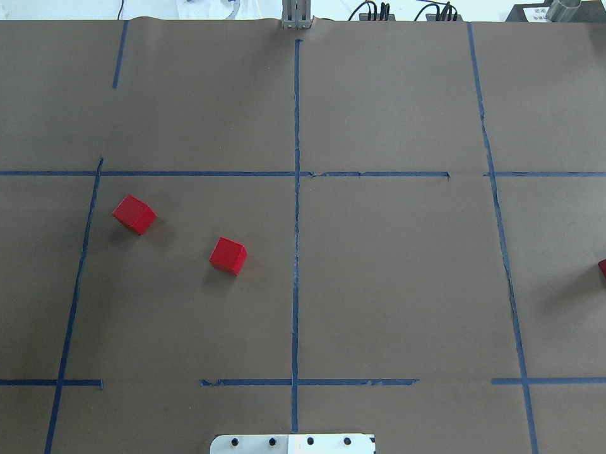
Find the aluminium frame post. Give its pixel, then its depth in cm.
(296, 14), 99.4 cm
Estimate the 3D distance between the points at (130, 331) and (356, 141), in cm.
57.4
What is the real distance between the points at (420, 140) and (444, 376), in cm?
47.2
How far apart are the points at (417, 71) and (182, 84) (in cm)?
52.4
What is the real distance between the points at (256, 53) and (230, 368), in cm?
68.7
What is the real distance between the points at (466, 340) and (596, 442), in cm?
25.4
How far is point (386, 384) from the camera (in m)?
0.757
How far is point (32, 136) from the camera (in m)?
0.928
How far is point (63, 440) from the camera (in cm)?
71.9
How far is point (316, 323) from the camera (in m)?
0.790
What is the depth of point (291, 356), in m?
0.772
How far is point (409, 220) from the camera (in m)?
0.862
